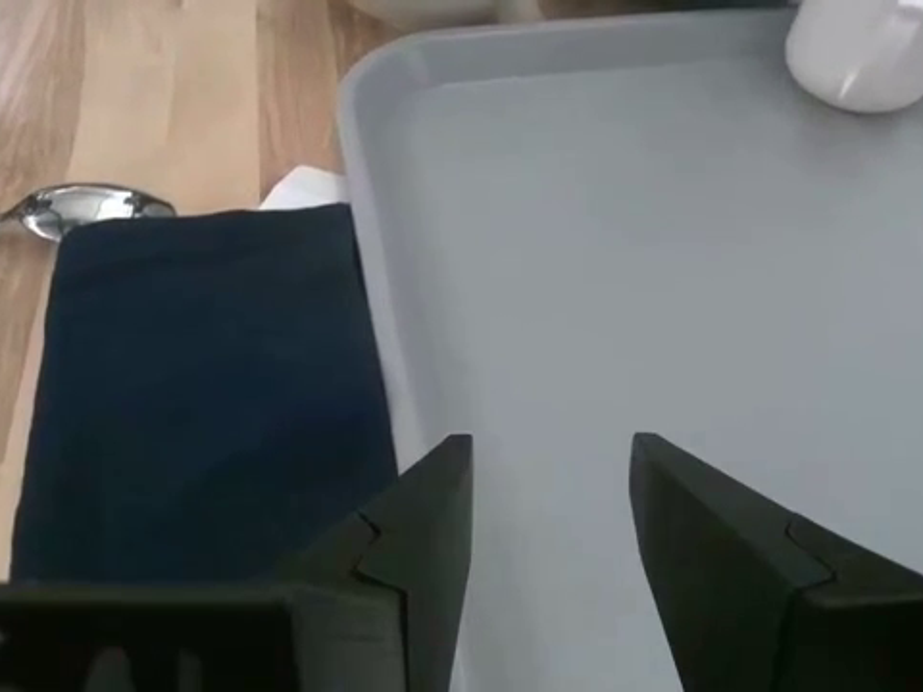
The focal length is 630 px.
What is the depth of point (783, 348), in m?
0.26
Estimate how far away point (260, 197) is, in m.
0.29
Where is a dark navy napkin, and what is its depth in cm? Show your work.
Pixel: (210, 439)
Edge pixels: (38, 408), (381, 387)
Size in the image = √((381 - 38)² + (408 - 387)²) = 344 px
Actual size ≈ 11.7 cm
Distance = focal length × actual size / size in the image = 630 × 11.7 / 344 = 21.4 cm
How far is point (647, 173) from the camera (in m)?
0.31
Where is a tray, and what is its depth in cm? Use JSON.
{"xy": [748, 271], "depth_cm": 28.1}
